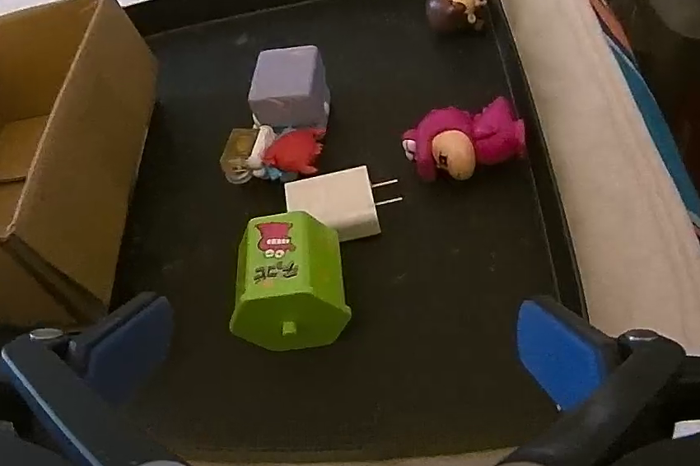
### Judging by the image, how wide do you think the green toy at x=287, y=284 is? Roughly is fine.
Roughly 48 millimeters.

### Quick one: depth of the black tray at x=424, y=373? Roughly is fine.
Roughly 272 millimeters.

